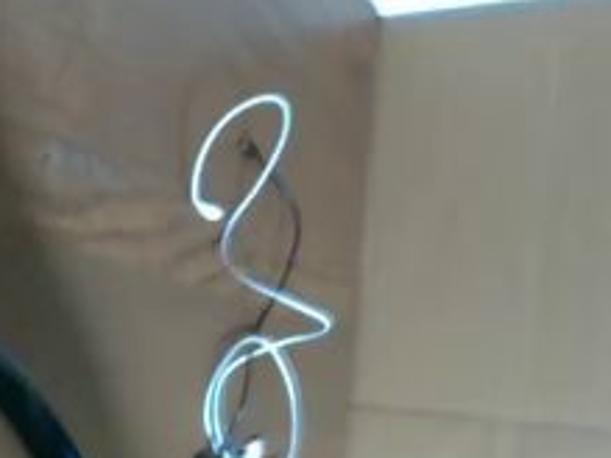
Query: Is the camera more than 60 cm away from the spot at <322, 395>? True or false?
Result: True
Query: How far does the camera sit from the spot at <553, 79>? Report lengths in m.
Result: ~0.958 m
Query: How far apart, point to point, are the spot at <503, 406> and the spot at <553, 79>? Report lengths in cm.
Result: ~32.2 cm
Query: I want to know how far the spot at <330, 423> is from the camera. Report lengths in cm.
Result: ~88.3 cm
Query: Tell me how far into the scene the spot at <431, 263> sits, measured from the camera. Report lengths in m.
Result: ~0.954 m
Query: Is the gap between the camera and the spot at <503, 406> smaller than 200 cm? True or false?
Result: True
